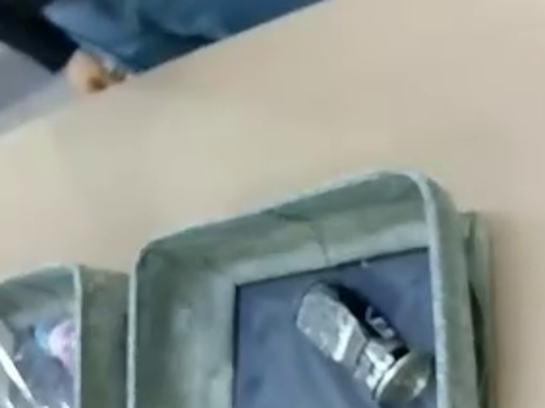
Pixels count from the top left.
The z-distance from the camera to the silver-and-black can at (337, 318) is 53.0cm.
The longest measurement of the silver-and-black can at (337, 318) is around 11.6cm.
